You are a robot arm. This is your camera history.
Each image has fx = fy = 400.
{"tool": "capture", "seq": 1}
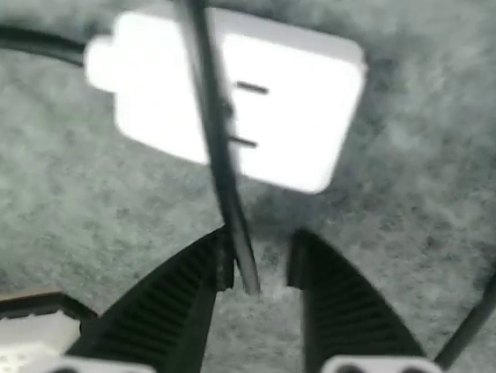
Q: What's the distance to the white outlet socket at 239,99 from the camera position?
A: 8.1 cm
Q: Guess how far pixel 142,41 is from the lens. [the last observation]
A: 7.9 cm
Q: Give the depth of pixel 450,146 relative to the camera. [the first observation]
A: 10.1 cm
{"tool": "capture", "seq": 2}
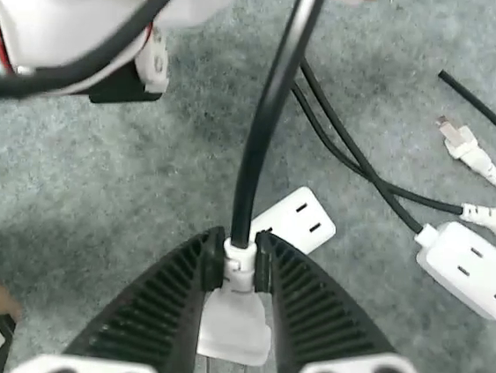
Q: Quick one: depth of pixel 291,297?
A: 10.0 cm
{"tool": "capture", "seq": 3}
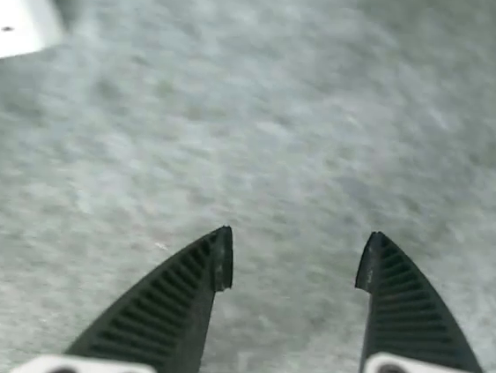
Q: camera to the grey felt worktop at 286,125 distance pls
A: 17.9 cm
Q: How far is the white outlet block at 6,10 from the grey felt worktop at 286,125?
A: 11.7 cm
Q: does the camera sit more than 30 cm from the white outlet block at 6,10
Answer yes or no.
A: no
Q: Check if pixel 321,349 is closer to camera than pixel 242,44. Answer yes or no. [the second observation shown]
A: yes
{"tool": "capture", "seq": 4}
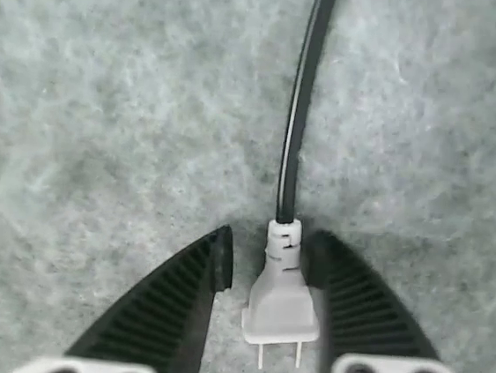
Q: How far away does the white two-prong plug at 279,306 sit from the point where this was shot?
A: 11.8 cm
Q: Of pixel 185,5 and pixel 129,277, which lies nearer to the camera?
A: pixel 185,5
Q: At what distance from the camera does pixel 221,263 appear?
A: 11.0 cm
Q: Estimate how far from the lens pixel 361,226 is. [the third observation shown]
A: 20.3 cm
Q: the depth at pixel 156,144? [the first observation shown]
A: 9.1 cm
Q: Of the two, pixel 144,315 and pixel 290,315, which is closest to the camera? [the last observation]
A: pixel 144,315
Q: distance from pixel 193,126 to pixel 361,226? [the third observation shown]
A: 9.7 cm
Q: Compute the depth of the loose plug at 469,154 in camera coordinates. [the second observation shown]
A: 21.9 cm
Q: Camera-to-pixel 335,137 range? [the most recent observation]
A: 11.6 cm
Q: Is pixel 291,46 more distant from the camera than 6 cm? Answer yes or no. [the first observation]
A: yes
